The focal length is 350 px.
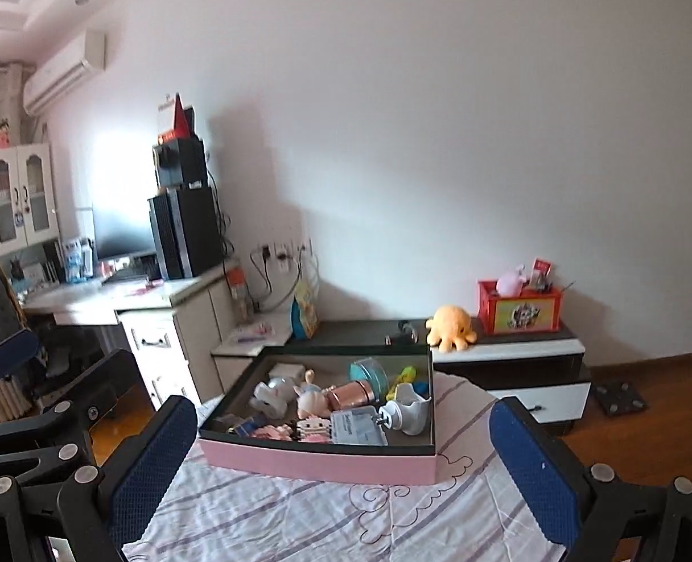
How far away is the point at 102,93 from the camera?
1534mm

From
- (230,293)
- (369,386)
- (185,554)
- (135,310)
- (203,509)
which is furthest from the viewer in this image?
(230,293)

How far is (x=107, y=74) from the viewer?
1.50m

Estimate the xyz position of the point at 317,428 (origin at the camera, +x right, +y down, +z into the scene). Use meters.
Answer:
(-0.035, 0.182, 0.405)

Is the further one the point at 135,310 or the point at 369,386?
the point at 135,310

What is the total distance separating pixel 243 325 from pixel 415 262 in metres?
0.82

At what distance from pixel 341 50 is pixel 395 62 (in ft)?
0.80

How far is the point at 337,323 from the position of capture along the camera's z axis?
62.85 inches

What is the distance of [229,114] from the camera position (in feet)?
4.81

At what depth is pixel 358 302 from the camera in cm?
160.0

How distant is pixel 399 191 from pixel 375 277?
392 mm

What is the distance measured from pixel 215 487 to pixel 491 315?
3.927 ft

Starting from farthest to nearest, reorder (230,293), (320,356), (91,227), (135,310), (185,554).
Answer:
(91,227)
(230,293)
(135,310)
(320,356)
(185,554)

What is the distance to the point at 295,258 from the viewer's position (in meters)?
1.58

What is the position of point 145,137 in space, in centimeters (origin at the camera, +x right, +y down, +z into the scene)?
(-107.2, -79.4, 156.1)

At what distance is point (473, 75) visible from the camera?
1.24 meters

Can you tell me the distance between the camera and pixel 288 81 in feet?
4.54

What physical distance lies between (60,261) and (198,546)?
2489mm

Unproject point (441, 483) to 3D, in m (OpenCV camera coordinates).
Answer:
(0.106, 0.219, 0.326)

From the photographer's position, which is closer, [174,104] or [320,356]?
[320,356]

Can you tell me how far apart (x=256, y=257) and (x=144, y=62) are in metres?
1.35

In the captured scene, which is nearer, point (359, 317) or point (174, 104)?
point (174, 104)

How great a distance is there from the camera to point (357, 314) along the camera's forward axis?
1615 millimetres
